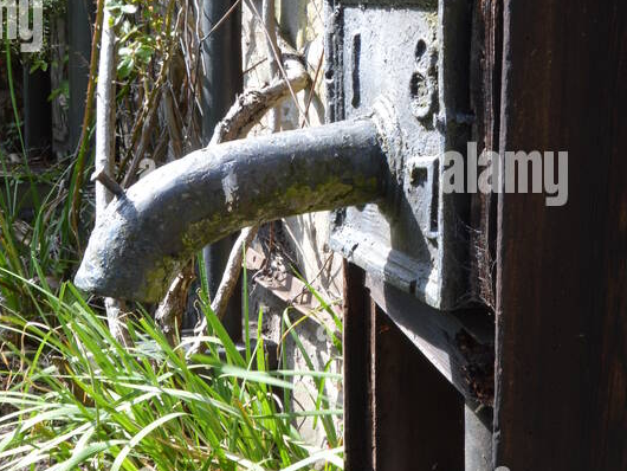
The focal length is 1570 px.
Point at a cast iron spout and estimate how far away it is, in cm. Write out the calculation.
Position in the image: (226, 200)
Edges: (76, 276), (377, 137)
Size in pixels = sqrt((377 - 76)^2 + (276 - 137)^2) = 332 px
Real size ≈ 24.8 cm
Depth = focal length * real size / size in pixels = 1570 * 24.8 / 332 = 117.3 cm
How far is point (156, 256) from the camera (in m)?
1.136
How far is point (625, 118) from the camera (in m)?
1.109
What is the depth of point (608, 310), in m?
1.126
